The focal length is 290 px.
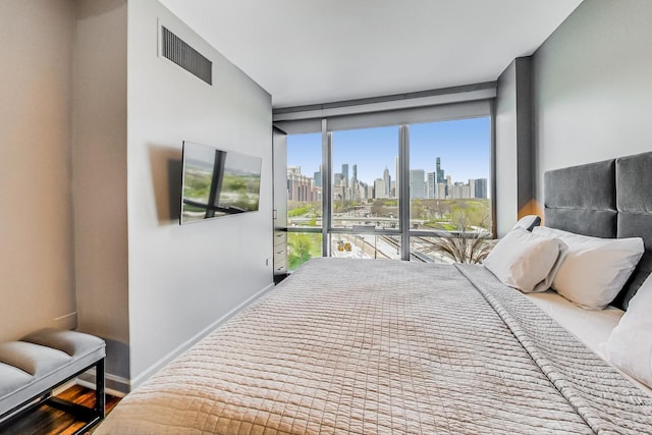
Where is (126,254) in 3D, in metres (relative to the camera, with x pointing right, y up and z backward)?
(-1.27, -0.23, -1.83)

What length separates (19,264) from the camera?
5.44 ft

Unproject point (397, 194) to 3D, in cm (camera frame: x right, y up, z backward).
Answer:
(96, 31, -382)

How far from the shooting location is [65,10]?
1.85 meters

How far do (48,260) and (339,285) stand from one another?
71.9 inches

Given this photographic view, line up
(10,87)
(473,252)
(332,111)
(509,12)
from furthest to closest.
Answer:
(332,111)
(473,252)
(509,12)
(10,87)

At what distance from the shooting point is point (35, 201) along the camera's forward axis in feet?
5.63

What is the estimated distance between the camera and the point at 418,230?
372 centimetres

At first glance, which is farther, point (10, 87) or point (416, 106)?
point (416, 106)

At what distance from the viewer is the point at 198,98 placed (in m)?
2.43

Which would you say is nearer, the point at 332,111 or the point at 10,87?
the point at 10,87

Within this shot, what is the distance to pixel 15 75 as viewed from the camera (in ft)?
5.30

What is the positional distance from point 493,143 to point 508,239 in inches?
74.6

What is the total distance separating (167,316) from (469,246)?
3004mm

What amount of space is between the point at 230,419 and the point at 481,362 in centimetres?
75

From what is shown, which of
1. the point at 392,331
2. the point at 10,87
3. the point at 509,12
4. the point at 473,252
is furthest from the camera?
the point at 473,252

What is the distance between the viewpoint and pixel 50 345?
1.60 m

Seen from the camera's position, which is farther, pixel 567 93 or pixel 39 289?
pixel 567 93

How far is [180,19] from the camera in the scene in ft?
7.20

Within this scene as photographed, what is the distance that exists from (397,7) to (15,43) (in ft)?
7.74

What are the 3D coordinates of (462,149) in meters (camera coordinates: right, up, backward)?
(1.70, 0.86, -3.59)

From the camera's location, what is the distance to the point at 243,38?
243 cm

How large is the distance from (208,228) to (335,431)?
2250 millimetres
